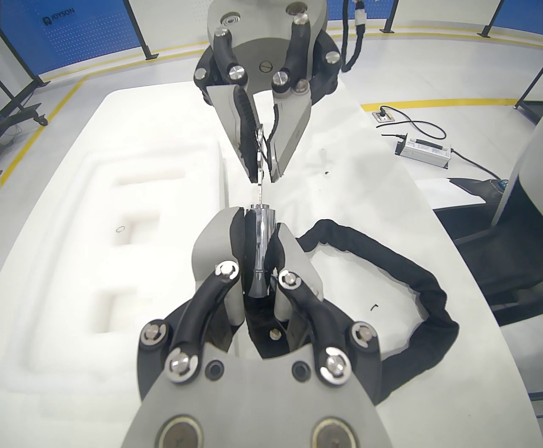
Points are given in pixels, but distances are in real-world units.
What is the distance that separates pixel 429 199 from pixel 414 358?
57.6cm

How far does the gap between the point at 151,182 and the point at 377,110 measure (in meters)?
1.69

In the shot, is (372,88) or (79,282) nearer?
(79,282)

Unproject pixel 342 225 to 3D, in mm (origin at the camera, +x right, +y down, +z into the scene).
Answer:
(109, -4, 265)

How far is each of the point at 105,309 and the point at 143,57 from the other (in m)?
3.28

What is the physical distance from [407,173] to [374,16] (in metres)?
3.29

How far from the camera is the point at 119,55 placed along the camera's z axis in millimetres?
2292

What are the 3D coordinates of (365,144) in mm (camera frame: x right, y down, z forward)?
(187, -148, 352)

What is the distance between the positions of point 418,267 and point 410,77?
229.1cm

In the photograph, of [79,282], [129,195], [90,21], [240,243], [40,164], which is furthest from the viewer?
[90,21]

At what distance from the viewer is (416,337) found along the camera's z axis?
18.3 cm

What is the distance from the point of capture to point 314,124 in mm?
388

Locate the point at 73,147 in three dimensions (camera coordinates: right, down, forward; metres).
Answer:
(-0.367, -0.159, 0.376)

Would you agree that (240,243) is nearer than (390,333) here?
Yes

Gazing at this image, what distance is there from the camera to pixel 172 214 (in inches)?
9.42

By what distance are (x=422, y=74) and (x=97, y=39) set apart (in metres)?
3.41

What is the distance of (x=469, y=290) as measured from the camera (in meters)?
0.21

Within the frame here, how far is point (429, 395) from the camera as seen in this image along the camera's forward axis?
0.538 ft

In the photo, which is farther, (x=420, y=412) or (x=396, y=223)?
(x=396, y=223)

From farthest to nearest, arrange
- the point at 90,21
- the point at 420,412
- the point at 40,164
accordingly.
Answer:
the point at 90,21
the point at 40,164
the point at 420,412

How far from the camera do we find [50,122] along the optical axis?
5.616 feet

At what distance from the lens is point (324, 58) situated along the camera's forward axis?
10.6 cm

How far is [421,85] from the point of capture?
157.2cm
